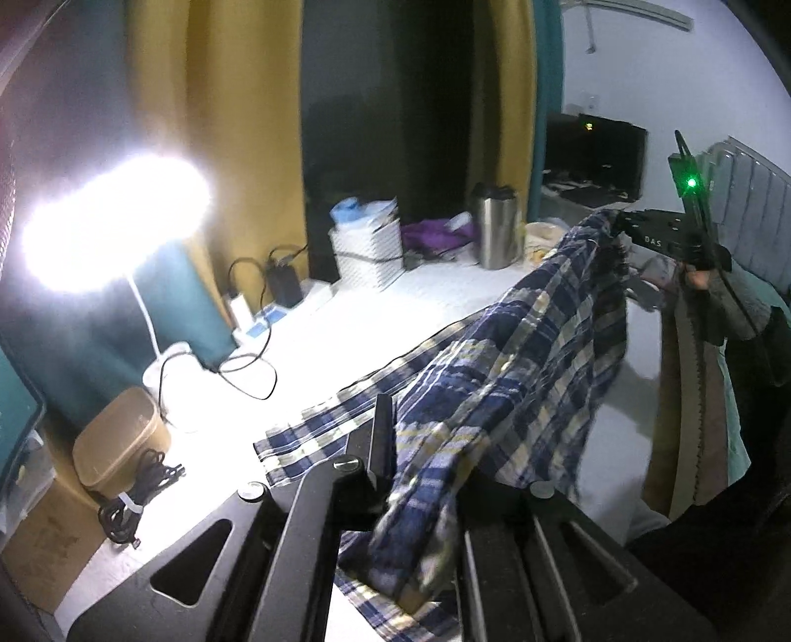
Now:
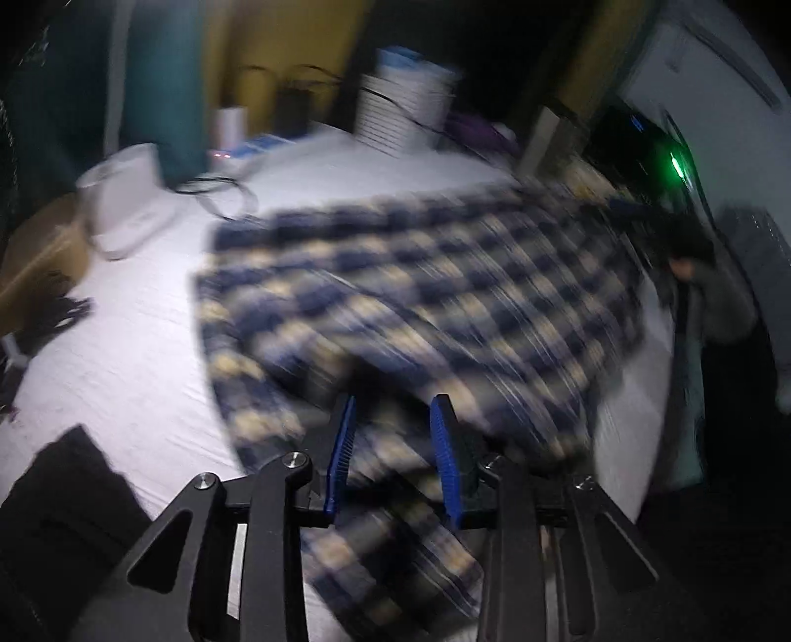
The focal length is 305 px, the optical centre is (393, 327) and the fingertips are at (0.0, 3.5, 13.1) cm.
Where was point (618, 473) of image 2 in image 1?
[605, 500]
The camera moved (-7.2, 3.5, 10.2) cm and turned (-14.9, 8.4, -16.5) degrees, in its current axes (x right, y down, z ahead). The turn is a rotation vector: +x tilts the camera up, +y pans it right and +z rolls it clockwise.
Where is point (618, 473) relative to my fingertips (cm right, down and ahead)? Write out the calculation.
Match in image 1: (605, 500)
Lens distortion: too large to triangulate
Depth by eye ≈ 18.8 cm
Right of the camera ≈ 19.6 cm
Down from the camera ≈ 12.7 cm
From the fingertips = (right, down, depth) - fingertips = (19.6, 12.7, 18.8) - (0.0, 3.5, 13.1) = (19.6, 9.2, 5.7) cm
Is that point where the fingertips would close? no
